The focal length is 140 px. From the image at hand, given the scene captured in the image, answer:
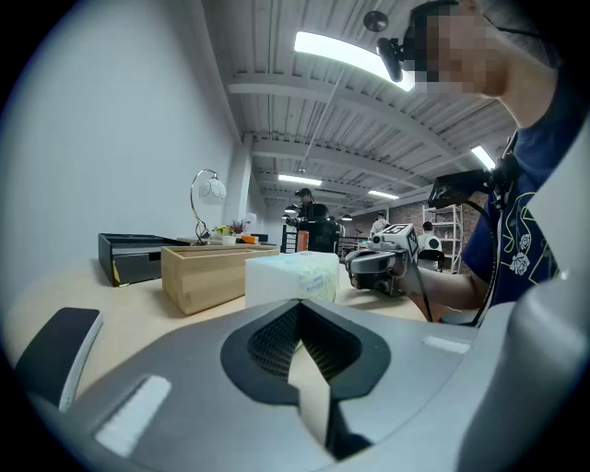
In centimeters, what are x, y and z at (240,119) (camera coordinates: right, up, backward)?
(-101.6, 210.7, -199.9)

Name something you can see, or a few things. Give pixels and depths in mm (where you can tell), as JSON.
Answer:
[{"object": "pack", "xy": [293, 277]}, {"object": "container", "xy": [207, 272], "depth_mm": 188}]

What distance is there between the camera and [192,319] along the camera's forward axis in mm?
158

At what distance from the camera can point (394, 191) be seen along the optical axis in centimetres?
382.4

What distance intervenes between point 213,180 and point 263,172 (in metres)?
3.956

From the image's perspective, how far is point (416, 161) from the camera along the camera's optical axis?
253.4 centimetres

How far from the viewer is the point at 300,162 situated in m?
3.484

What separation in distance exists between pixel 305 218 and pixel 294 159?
8.343ft

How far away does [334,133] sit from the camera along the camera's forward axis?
2343mm

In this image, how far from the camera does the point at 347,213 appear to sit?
4.532 meters

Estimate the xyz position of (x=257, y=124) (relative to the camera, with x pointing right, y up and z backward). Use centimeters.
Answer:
(-75.3, 216.5, -226.2)

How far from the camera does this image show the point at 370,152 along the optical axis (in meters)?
2.727

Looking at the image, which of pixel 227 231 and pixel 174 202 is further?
pixel 227 231

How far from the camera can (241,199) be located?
95.49 inches

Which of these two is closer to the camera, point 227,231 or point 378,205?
point 227,231

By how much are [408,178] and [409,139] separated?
1.349 m

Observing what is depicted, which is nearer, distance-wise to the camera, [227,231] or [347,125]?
[227,231]

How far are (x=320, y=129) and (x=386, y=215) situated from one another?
337.0 centimetres
